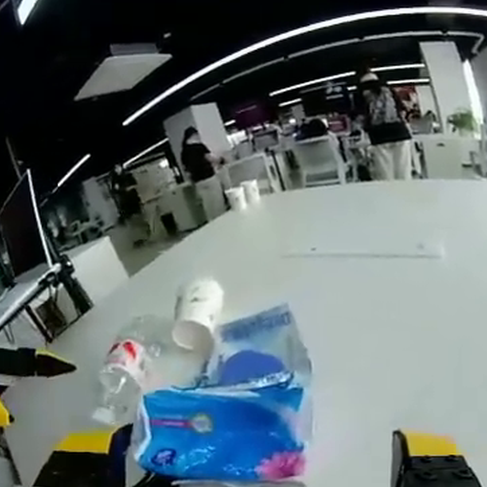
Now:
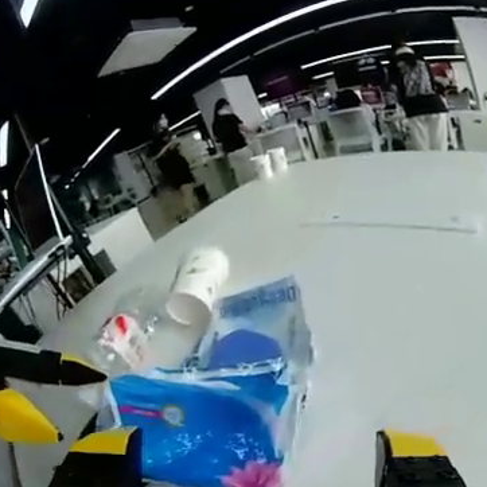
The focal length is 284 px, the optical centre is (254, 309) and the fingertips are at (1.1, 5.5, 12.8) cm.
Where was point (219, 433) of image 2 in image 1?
[246, 434]
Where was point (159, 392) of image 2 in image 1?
[188, 404]
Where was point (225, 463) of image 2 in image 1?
[256, 457]
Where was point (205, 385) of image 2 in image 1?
[230, 395]
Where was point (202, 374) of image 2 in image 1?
[217, 389]
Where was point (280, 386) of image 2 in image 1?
[295, 390]
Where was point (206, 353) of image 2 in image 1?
[214, 372]
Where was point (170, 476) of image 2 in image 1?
[207, 474]
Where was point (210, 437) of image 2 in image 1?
[239, 438]
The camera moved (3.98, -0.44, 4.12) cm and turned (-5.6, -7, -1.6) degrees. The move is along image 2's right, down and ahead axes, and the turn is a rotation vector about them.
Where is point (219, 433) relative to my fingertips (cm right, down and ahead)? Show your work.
Match in image 1: (246, 434)
Lens distortion: small
Without the rotation = (246, 434) rotated by (5.6, 7, 1.6) degrees = (277, 403)
Disparity in x = 277 - 219 = 58 px
Pixels from centre = 277 - 254 = 23 px
Depth = (focal length × move right - pixels from centre × move ahead) / disparity = (284 × 3.98 - 23 × 4.12) / 58 = (1130.32 - 94.76) / 58 = 1035.56 / 58 = 17.9 cm
Right of the camera ≈ -2.3 cm
Down from the camera ≈ 8.5 cm
From the fingertips = (right, down, depth) - fingertips = (-2.3, 8.5, 17.9) - (1.1, 5.5, 12.8) = (-3.4, 3.0, 5.1) cm
Would closing now pinch that exact spot? no
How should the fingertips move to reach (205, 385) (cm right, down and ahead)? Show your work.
Match in image 1: (230, 395)
Lens distortion: small
Without the rotation = (230, 395) rotated by (5.6, 7, 1.6) degrees = (263, 365)
Disparity in x = 263 - 205 = 58 px
Pixels from centre = 263 - 254 = 9 px
Depth = (focal length × move right - pixels from centre × move ahead) / disparity = (284 × 3.98 - 9 × 4.12) / 58 = (1130.32 - 37.08) / 58 = 1093.24 / 58 = 18.8 cm
Right of the camera ≈ -3.4 cm
Down from the camera ≈ 5.2 cm
From the fingertips = (right, down, depth) - fingertips = (-3.4, 5.2, 18.8) - (1.1, 5.5, 12.8) = (-4.5, -0.3, 6.0) cm
Would closing now pinch that exact spot? no
